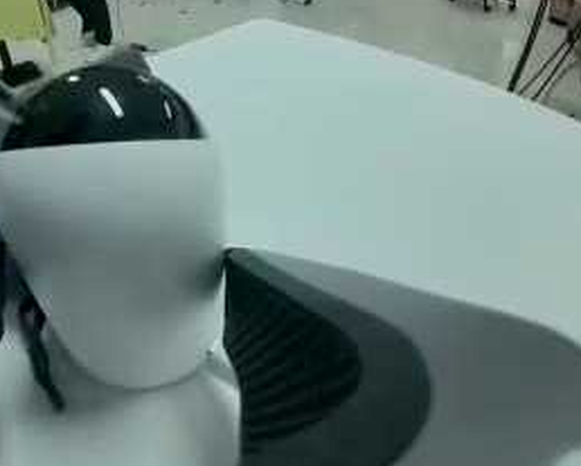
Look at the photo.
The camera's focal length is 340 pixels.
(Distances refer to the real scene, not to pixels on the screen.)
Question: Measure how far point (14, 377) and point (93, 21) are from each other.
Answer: 2.596 m

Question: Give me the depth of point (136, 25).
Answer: 2.327 m

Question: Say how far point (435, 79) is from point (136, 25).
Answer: 2.880 m

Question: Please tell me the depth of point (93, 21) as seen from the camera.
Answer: 1.825 m

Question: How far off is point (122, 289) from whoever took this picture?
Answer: 0.084 m

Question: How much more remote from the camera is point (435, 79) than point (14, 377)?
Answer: 0.211 m

